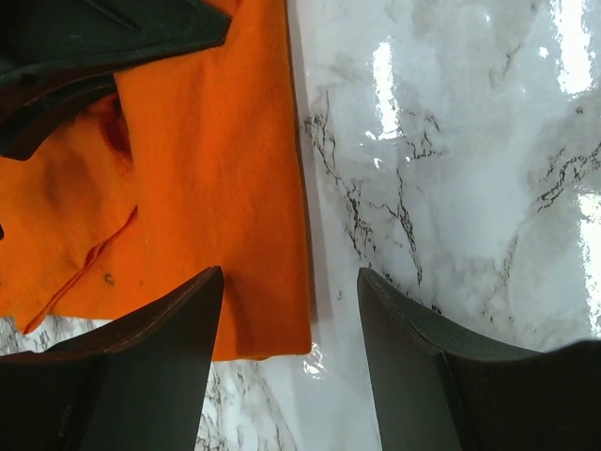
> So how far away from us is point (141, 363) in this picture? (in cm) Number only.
7.7
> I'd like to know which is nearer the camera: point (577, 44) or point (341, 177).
point (577, 44)
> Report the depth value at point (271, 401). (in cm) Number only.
18.9
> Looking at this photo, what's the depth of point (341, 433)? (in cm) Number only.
17.4
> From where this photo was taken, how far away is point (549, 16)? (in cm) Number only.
12.3
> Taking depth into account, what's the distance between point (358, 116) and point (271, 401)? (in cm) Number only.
14.6
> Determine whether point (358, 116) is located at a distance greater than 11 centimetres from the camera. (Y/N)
Y.
